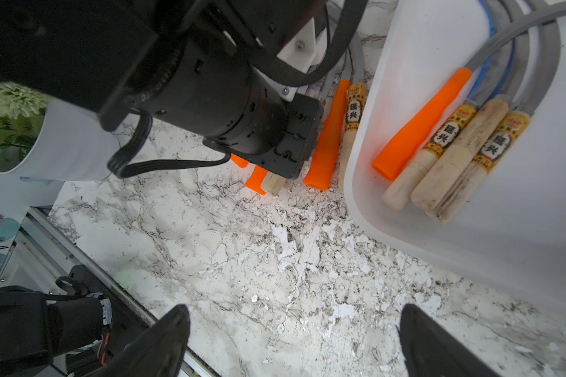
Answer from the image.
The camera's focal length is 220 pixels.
[INFO] the white storage box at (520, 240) horizontal side vs hand: right
[INFO] planar end effector move to the orange-handled sickle at (411, 136): 14.2 cm to the right, then 3.0 cm up
[INFO] fingers to the orange-handled sickle at (411, 136) forward along the gripper's pointing direction: 19.6 cm
[INFO] forward distance from fingertips along the gripper's pointing direction to the white storage box: 11.2 cm
